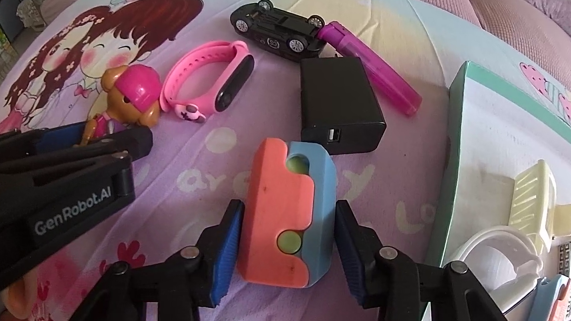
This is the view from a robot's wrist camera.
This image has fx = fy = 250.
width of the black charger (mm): 39
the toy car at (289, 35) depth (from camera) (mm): 153
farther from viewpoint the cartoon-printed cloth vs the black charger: cartoon-printed cloth
